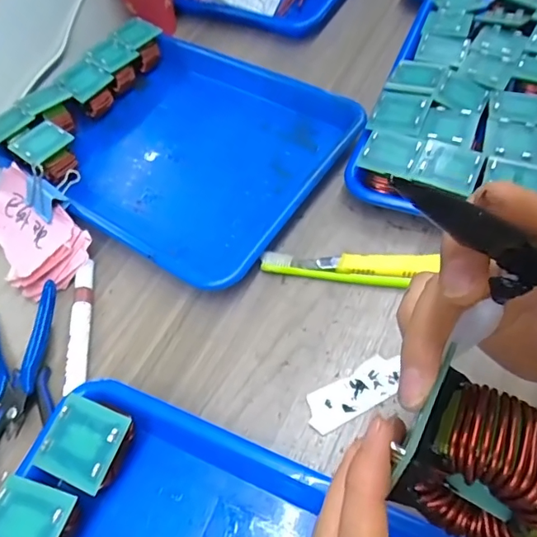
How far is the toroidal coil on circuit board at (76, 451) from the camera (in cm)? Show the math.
Edge pixels: (102, 405), (63, 482)
Real size: about 5.5 cm
Apparent size = sqrt((102 - 63)^2 + (482 - 405)^2) = 86 px
Focal length: about 470 px
Distance from the camera = focal length * real size / apparent size = 470 * 5.5 / 86 = 30.1 cm
